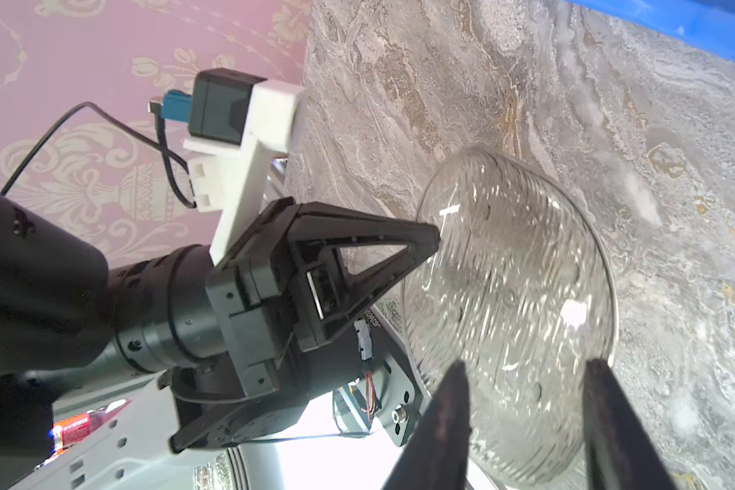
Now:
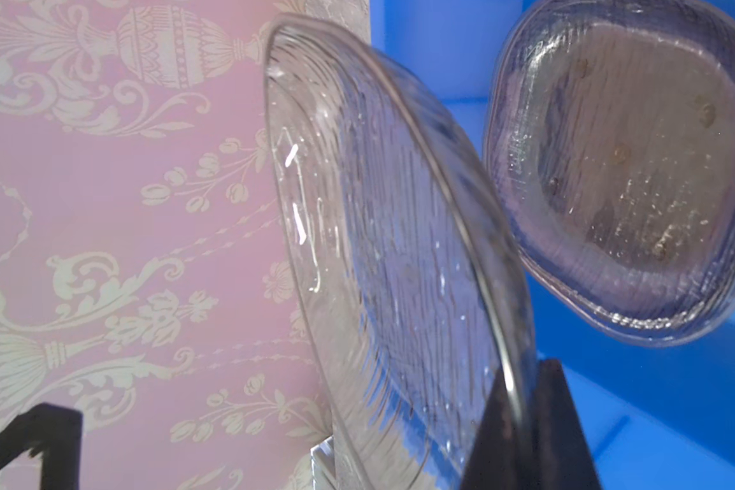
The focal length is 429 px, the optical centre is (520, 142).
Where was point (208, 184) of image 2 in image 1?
out of view
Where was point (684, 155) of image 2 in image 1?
out of view
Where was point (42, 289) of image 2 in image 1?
out of view
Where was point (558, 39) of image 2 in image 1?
out of view
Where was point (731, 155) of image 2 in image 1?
out of view
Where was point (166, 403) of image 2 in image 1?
[134, 30]
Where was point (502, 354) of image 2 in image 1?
moved
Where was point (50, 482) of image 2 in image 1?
moved
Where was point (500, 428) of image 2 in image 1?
on the gripper
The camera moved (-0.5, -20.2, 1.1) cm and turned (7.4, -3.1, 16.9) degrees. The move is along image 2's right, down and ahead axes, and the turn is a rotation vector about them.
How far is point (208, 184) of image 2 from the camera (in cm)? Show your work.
In image 1: out of view, so can't triangulate
Depth by eye ≈ 49.3 cm
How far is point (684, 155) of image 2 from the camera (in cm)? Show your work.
In image 1: out of view, so can't triangulate
Depth by eye ≈ 19.7 cm
